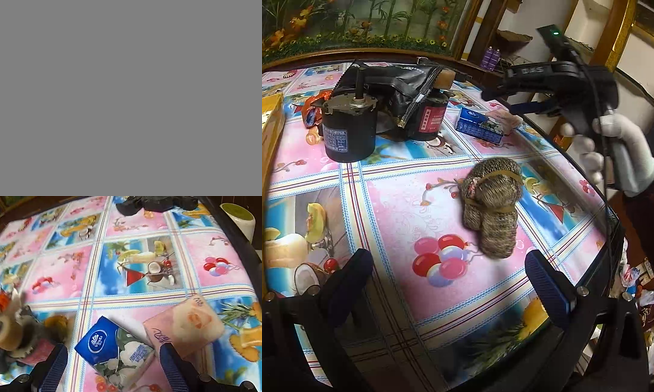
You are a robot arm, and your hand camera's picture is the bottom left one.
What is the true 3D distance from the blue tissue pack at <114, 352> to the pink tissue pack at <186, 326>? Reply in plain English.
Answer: Estimated: 7.8cm.
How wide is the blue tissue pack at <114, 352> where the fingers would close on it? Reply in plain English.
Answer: Approximately 5.3cm.
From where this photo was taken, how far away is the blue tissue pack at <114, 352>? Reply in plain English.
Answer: I'd say 16.2cm.
